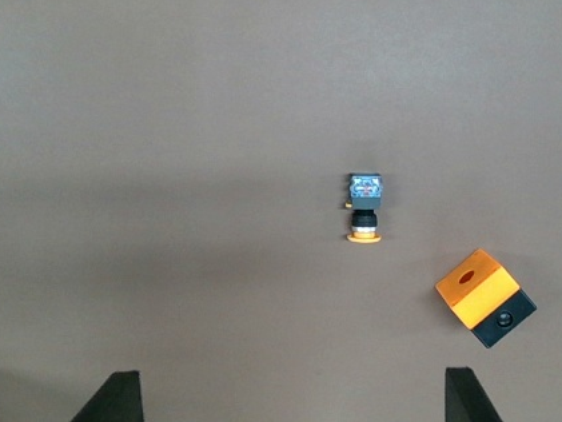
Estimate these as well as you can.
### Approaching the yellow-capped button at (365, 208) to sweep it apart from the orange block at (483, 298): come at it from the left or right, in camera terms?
Right

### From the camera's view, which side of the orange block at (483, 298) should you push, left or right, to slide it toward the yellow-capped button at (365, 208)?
Right

